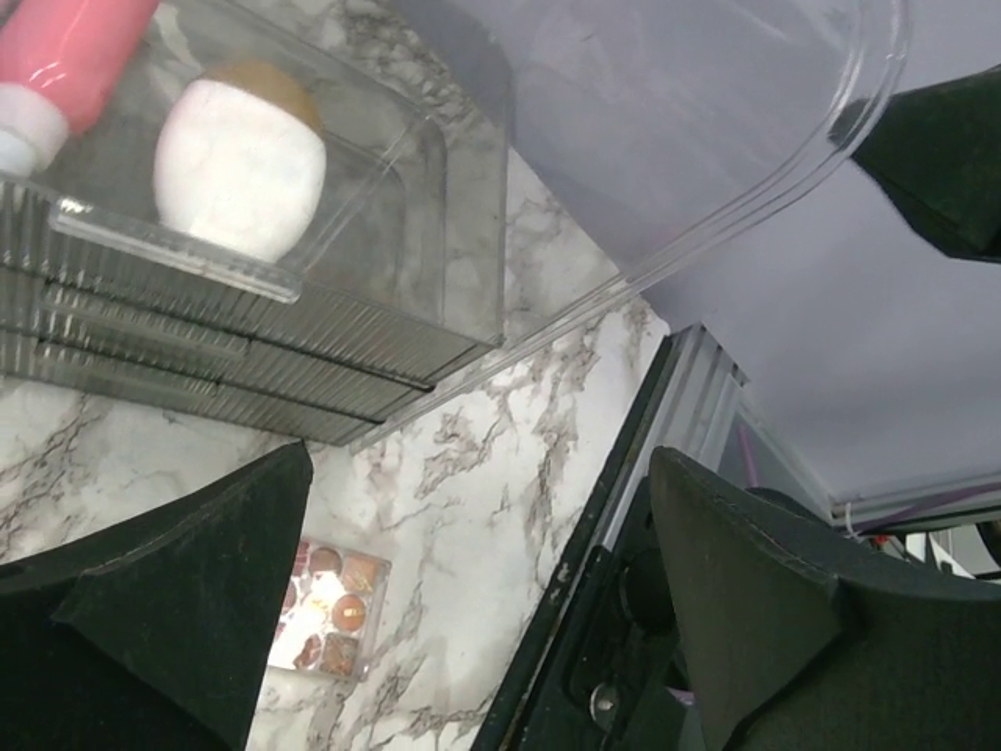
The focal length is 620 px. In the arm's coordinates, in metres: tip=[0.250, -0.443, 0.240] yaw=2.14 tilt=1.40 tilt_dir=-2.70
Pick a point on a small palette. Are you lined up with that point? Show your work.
Small palette: pixel (332, 606)
Where the gripper would land, going straight down: (231, 584)
Gap right in the picture ~ 0.051 m
Gap up in the picture ~ -0.007 m
Picture right, in the arm's axes = (cos(yaw), sin(yaw)) = (cos(2.14), sin(2.14)) = (-0.539, 0.842)
Picture up, in the arm's axes = (-sin(yaw), cos(yaw)) = (-0.842, -0.539)
Move = gap right * picture right + gap up * picture up = 0.051 * (-0.539, 0.842) + (-0.007) * (-0.842, -0.539) = (-0.022, 0.047) m
Target = tip + move = (0.250, -0.443) + (-0.022, 0.047) = (0.228, -0.396) m
Distance to move = sqrt((-0.022)**2 + 0.047**2) = 0.052 m
Lined up (within 0.02 m)? 0.052 >= 0.02, so no
